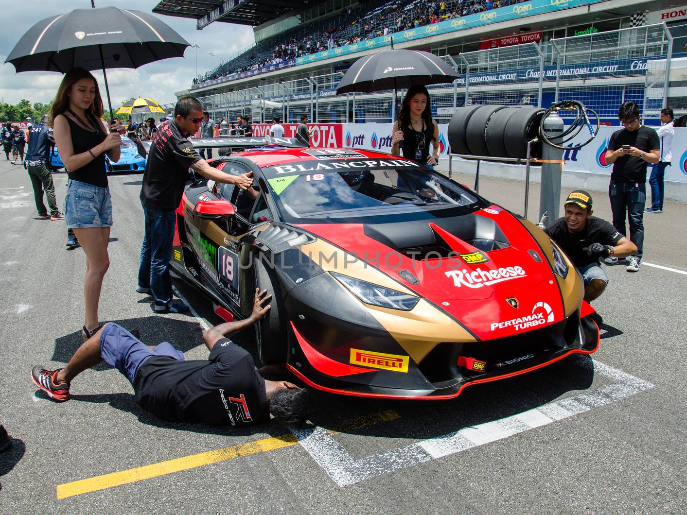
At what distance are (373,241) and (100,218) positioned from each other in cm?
200

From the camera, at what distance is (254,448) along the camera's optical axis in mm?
2580

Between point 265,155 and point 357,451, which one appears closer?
point 357,451

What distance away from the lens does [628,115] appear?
5458mm

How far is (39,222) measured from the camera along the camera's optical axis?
876 centimetres

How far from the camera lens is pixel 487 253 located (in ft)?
10.4

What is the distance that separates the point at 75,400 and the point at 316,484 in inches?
63.9

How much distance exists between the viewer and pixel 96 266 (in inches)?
147

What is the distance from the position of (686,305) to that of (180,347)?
13.3 feet

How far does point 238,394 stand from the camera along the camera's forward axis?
2570mm

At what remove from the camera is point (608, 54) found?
12.8 metres

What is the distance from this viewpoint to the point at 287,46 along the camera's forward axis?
5079cm

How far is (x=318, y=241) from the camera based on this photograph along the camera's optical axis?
3027 millimetres

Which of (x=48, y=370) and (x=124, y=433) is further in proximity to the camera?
(x=48, y=370)

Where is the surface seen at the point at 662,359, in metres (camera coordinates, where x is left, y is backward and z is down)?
(-2.05, -3.44, 0.66)

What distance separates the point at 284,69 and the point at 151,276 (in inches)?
1774

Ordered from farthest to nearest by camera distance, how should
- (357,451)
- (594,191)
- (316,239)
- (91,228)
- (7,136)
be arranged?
(7,136)
(594,191)
(91,228)
(316,239)
(357,451)

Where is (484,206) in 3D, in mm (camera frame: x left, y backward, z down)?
(-1021, -3895, -369)

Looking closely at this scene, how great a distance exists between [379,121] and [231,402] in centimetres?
1685

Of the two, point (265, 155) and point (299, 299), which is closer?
point (299, 299)

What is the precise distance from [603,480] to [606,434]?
39cm

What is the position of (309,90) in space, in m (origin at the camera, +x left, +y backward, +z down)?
(1.40, -22.37, -6.95)

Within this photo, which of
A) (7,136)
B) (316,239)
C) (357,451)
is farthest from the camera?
(7,136)
